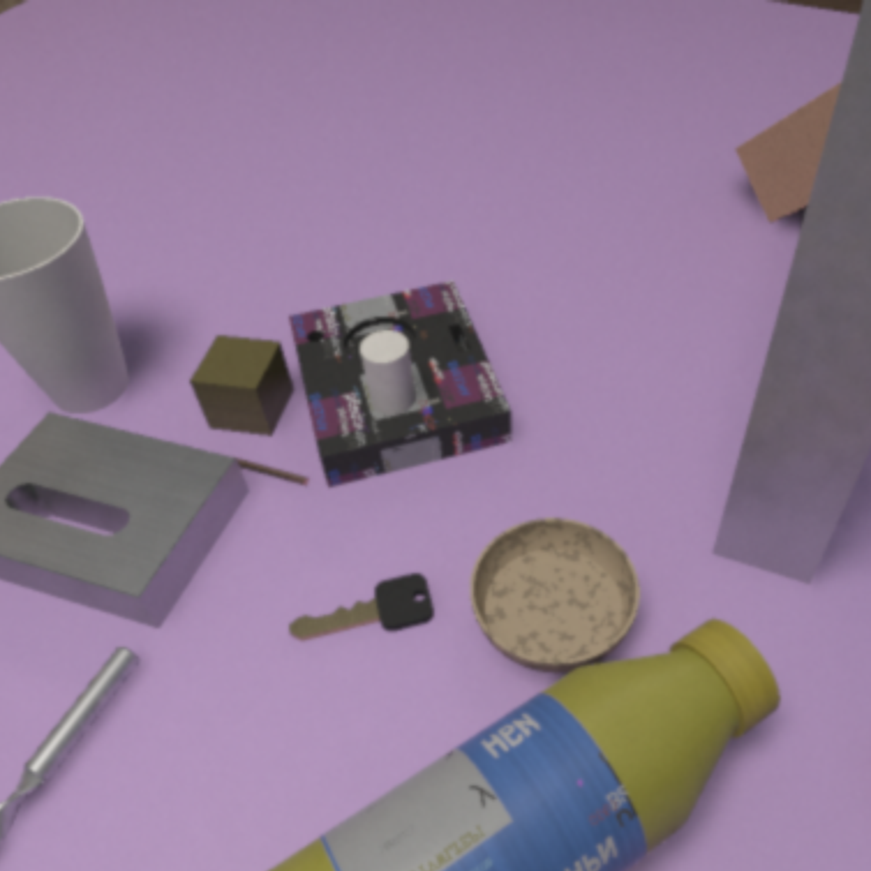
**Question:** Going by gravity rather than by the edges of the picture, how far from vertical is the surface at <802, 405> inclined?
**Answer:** 0°.

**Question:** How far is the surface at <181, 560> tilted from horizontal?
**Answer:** 89°.

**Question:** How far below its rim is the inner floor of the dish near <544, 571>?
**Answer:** 1.2 centimeters.

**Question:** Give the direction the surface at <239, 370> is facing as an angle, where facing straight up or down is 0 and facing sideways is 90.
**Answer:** 0°.

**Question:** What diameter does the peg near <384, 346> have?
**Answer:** 1.7 centimeters.

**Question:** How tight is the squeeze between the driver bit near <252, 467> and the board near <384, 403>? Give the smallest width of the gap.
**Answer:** 0.6 centimeters.

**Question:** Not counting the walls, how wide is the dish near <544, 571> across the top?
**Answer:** 5.2 centimeters.

